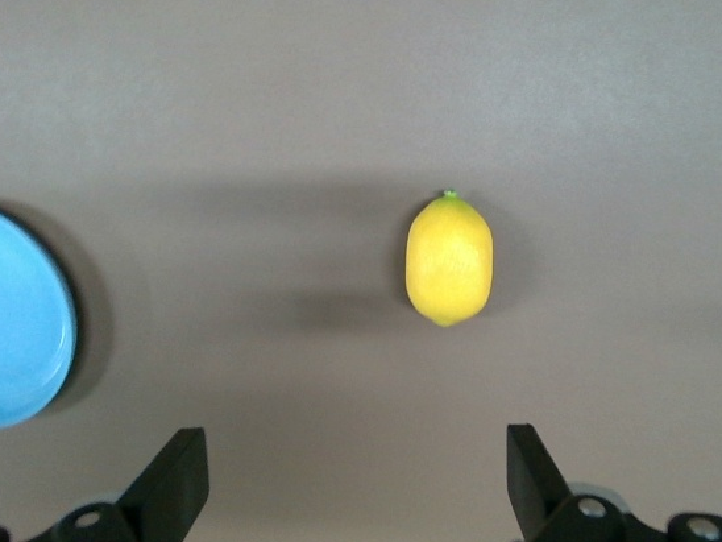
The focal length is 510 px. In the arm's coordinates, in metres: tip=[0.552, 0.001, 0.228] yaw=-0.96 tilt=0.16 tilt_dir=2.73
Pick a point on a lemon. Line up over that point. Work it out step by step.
Lemon: at (451, 243)
Spot straight below the gripper: (409, 282)
Gap right in the picture ≈ 0.027 m
Gap up in the picture ≈ 0.029 m
Picture right, in the arm's axes = (cos(yaw), sin(yaw)) = (cos(-0.96), sin(-0.96)) = (0.574, -0.819)
Picture up, in the arm's axes = (-sin(yaw), cos(yaw)) = (0.819, 0.574)
Move = gap right × picture right + gap up × picture up = 0.027 × (0.574, -0.819) + 0.029 × (0.819, 0.574) = (0.039, -0.005) m
New position = tip + move = (0.552, 0.001) + (0.039, -0.005) = (0.591, -0.004) m
Distance to move = √(0.039² + (-0.005)²) = 0.039 m
Lined up before moving (within 0.02 m)? 0.039 ≥ 0.02, so no
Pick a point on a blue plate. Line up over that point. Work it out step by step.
Blue plate: at (21, 310)
Spot straight below the gripper: (409, 282)
Gap right in the picture ≈ -0.334 m
Gap up in the picture ≈ -0.045 m
Picture right, in the arm's axes = (cos(yaw), sin(yaw)) = (cos(-0.96), sin(-0.96)) = (0.574, -0.819)
Picture up, in the arm's axes = (-sin(yaw), cos(yaw)) = (0.819, 0.574)
Move = gap right × picture right + gap up × picture up = -0.334 × (0.574, -0.819) + (-0.045) × (0.819, 0.574) = (-0.229, 0.248) m
New position = tip + move = (0.552, 0.001) + (-0.229, 0.248) = (0.323, 0.249) m
Distance to move = √((-0.229)² + 0.248²) = 0.338 m
Lined up before moving (within 0.02 m)? 0.338 ≥ 0.02, so no
